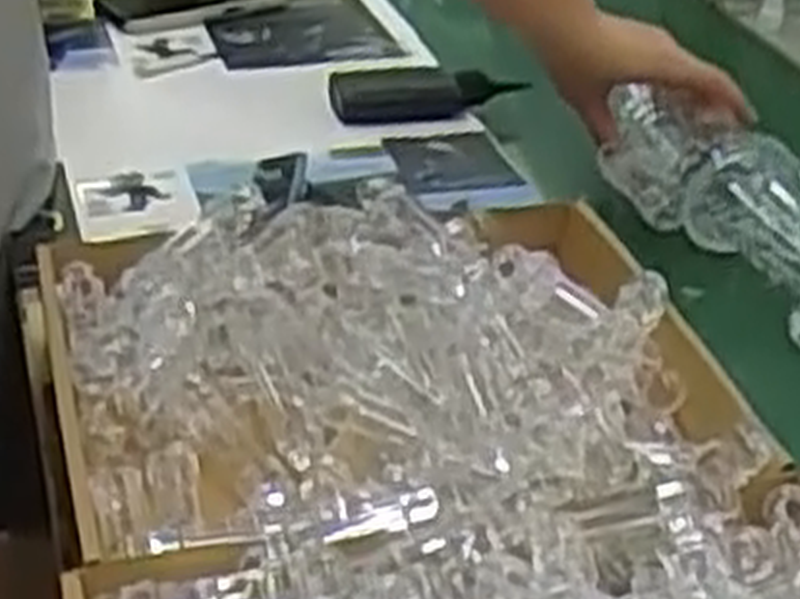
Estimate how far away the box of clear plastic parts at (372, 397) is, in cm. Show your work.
Edge pixels: (63, 458), (746, 406)
Physical size ~ 32.3 cm
Size in the image = sqrt((746 - 63)**2 + (458 - 406)**2) = 685 px
Focal length ~ 1520 px
Distance = focal length * physical size / size in the image = 1520 * 32.3 / 685 = 71.7 cm
